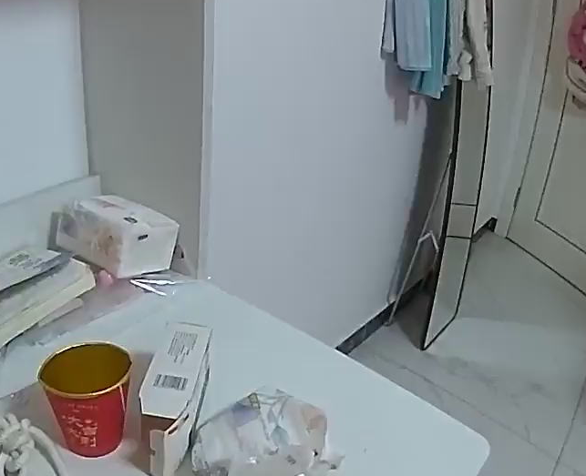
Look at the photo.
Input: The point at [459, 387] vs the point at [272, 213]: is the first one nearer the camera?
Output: no
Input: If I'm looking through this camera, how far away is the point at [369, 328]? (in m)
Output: 1.91 m
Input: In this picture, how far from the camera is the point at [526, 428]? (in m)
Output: 1.62 m
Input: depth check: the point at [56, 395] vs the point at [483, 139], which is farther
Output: the point at [483, 139]
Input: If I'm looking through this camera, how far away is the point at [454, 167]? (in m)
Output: 1.65 m
